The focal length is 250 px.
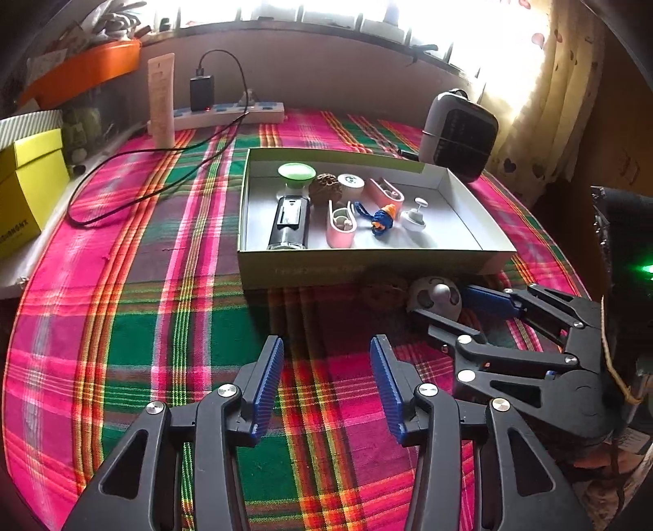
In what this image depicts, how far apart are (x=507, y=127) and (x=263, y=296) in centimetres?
87.5

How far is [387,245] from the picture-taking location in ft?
0.683

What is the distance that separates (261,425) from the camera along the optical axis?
0.237 ft

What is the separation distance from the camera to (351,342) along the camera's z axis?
149 millimetres

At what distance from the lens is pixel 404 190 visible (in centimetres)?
27.6

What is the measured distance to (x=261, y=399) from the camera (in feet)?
0.252

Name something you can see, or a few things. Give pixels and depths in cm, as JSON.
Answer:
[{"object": "brown walnut", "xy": [383, 290], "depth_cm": 15.3}, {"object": "box", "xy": [367, 265], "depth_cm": 15.9}, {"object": "gadget", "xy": [428, 292], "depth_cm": 15.8}]

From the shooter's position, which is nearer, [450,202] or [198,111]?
[450,202]

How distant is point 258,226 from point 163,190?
11.9cm

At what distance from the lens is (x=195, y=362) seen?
0.405 ft

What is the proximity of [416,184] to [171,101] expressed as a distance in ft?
1.140

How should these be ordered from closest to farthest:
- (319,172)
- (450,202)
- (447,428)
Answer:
(447,428)
(319,172)
(450,202)

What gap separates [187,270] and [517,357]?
20.6 centimetres

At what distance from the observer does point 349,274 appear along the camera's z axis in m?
0.164

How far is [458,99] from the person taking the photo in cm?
24.6

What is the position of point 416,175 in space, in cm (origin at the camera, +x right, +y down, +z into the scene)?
(11.0, -12.4, 27.6)

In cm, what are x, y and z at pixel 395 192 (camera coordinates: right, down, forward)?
(6.9, -8.5, 23.7)

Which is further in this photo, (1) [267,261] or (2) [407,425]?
(1) [267,261]
